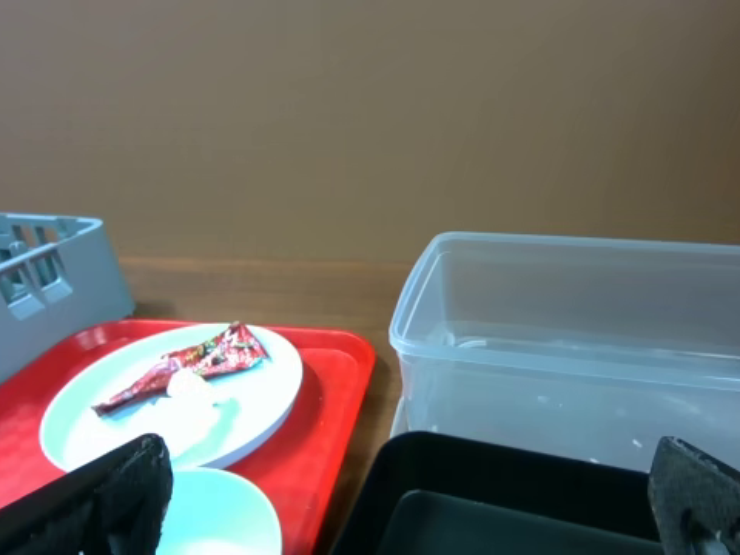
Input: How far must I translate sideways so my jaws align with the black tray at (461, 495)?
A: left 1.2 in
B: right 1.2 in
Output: B
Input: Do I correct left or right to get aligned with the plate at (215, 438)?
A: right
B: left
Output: B
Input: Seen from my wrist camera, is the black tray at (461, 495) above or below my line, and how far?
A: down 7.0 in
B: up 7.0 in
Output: A
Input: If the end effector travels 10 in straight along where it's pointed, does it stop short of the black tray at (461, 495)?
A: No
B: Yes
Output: A
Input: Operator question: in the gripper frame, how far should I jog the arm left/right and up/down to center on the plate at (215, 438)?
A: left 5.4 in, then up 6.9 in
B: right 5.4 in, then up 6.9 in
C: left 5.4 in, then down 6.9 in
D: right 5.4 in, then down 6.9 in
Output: C
